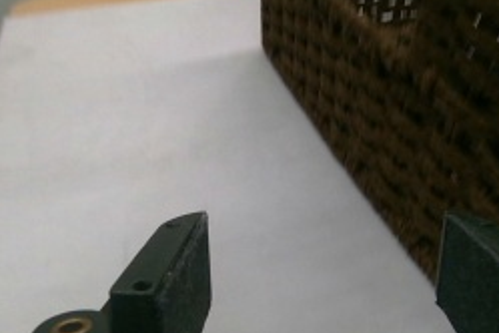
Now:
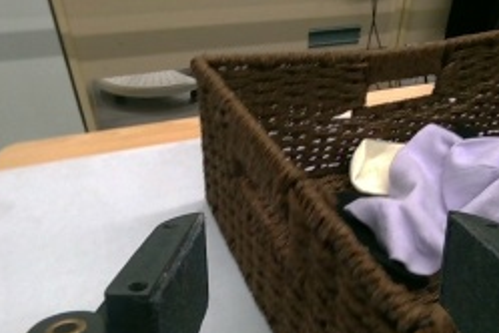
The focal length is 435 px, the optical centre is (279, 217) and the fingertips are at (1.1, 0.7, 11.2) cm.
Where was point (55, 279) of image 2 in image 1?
[87, 123]
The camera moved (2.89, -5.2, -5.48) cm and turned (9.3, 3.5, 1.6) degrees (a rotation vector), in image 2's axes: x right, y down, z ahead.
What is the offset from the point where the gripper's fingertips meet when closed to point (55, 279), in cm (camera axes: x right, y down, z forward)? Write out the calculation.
In image 1: (87, 123)
Lens distortion: small
Without the rotation = (87, 123) rotated by (-9.3, -3.5, -1.6) degrees = (57, 199)
Shift in y = 199 − 279 = -80 px
Pixels from centre = 199 − 217 = -18 px
Depth = (focal length × move down − pixels from centre × move ahead) / shift = (435 × (-5.2) − (-18) × (-5.48)) / (-80) = (-2262 − 98.64) / (-80) = -2360.64 / (-80) = 29.5 cm
Right of the camera = (x − centre x) × depth / focal length = (55 − 279) × 29.5 / 435 = -15.2 cm
Down from the camera = (y − centre y) × depth / focal length = (279 − 217) × 29.5 / 435 = 4.2 cm
Offset = (right, down, depth) − fingertips = (-15.2, 4.2, 29.5) − (1.1, 0.7, 11.2) = (-16.3, 3.5, 18.3) cm
If I closed now, would that point be between the fingertips? no
